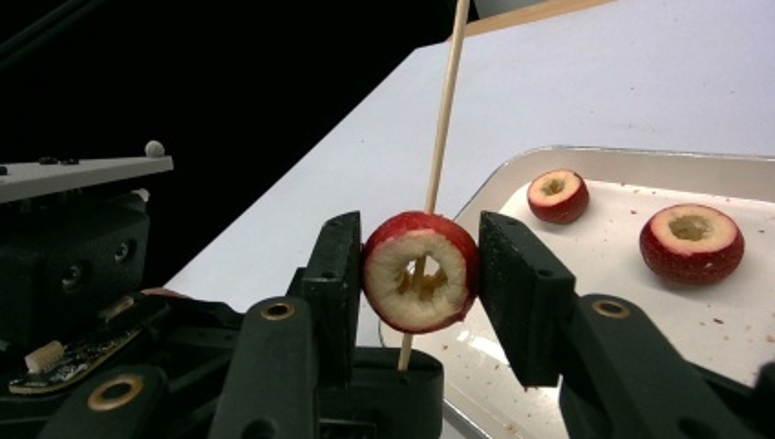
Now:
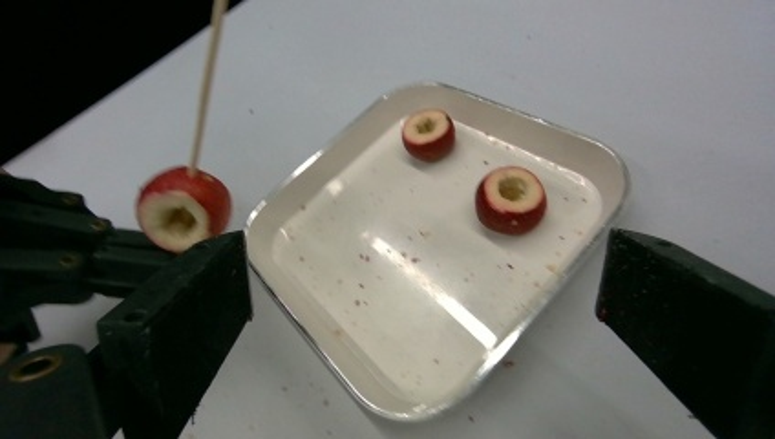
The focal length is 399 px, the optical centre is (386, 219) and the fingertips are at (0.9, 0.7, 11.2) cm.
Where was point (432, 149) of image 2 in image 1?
[567, 207]
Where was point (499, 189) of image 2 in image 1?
[672, 232]
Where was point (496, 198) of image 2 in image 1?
[673, 241]
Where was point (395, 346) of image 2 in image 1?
out of view
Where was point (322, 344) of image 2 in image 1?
out of view
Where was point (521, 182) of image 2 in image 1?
[698, 219]
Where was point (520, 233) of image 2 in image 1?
[716, 279]
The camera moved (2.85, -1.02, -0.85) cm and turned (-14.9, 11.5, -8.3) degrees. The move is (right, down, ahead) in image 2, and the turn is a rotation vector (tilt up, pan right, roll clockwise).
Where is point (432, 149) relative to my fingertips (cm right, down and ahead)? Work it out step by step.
In image 1: (567, 207)
Lens distortion: small
With the camera's turn undone = (567, 207) rotated by (14.9, -11.5, 8.3) degrees = (489, 125)
Parallax in x = 489 − 432 = 57 px
Pixels from centre = 489 − 386 = 103 px
Depth = (focal length × move right − pixels from centre × move ahead) / parallax = (399 × 2.85 − 103 × (-0.85)) / 57 = (1137.15 − (-87.55)) / 57 = 1224.7 / 57 = 21.5 cm
Right of the camera = (x − centre x) × depth / focal length = (432 − 386) × 21.5 / 399 = 2.5 cm
Down from the camera = (y − centre y) × depth / focal length = (149 − 219) × 21.5 / 399 = -3.8 cm
Offset = (right, down, depth) − fingertips = (2.5, -3.8, 21.5) − (0.9, 0.7, 11.2) = (1.6, -4.5, 10.3) cm
If I closed now, would that point be between the fingertips? no
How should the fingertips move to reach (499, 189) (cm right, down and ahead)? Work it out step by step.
In image 1: (672, 232)
Lens distortion: small
With the camera's turn undone = (672, 232) rotated by (14.9, -11.5, 8.3) degrees = (570, 163)
Parallax in x = 570 − 499 = 71 px
Pixels from centre = 570 − 386 = 184 px
Depth = (focal length × move right − pixels from centre × move ahead) / parallax = (399 × 2.85 − 184 × (-0.85)) / 71 = (1137.15 − (-156.4)) / 71 = 1293.55 / 71 = 18.2 cm
Right of the camera = (x − centre x) × depth / focal length = (499 − 386) × 18.2 / 399 = 5.2 cm
Down from the camera = (y − centre y) × depth / focal length = (189 − 219) × 18.2 / 399 = -1.4 cm
Offset = (right, down, depth) − fingertips = (5.2, -1.4, 18.2) − (0.9, 0.7, 11.2) = (4.3, -2.1, 7.0) cm
If I closed now, would that point be between the fingertips? no
